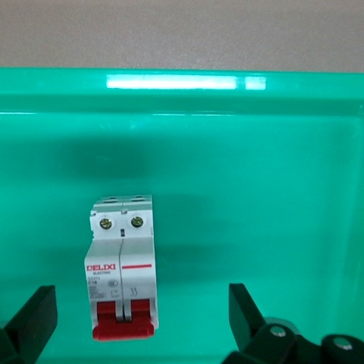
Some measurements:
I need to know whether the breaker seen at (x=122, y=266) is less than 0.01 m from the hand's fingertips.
Nope
